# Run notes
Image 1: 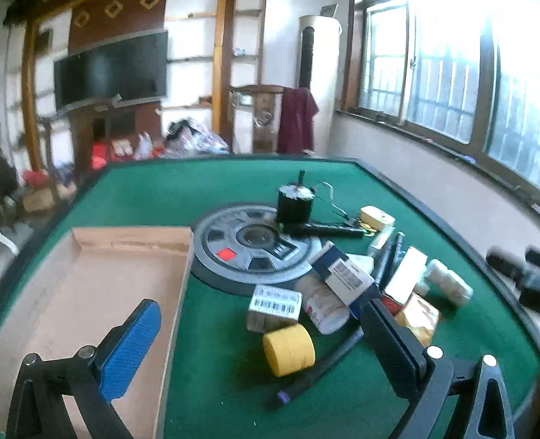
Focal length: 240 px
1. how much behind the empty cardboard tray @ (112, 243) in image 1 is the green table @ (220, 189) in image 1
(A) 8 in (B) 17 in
A
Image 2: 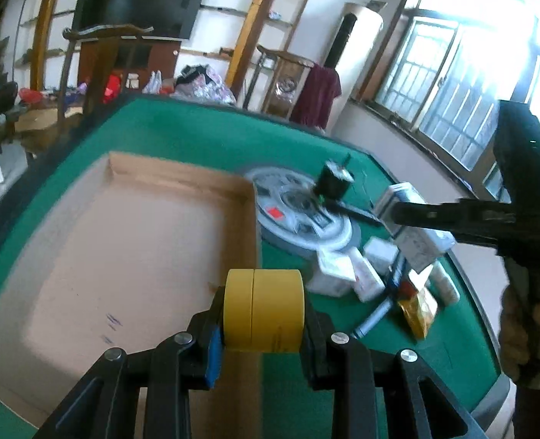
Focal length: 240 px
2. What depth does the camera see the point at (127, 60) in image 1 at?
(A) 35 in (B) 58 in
B
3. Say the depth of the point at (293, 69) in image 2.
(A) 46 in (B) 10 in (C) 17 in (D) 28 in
A
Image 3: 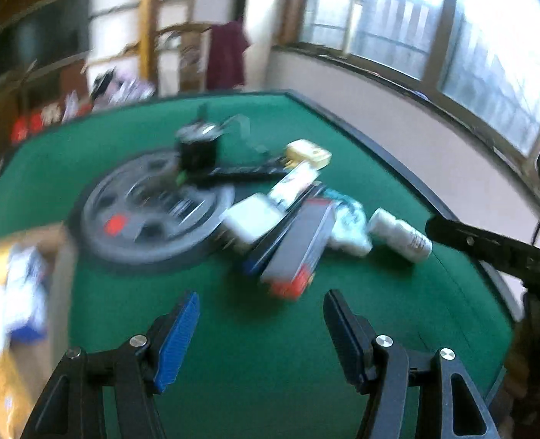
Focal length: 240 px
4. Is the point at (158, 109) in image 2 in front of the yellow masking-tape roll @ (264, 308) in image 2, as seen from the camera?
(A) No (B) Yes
A
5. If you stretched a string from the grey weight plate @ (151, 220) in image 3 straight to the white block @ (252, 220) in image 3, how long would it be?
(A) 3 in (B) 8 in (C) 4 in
C
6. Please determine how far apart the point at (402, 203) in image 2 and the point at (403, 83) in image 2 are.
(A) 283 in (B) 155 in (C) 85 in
C
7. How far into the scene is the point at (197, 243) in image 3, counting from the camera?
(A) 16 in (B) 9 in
B
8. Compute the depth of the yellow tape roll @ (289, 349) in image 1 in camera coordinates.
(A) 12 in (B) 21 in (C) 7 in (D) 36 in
C
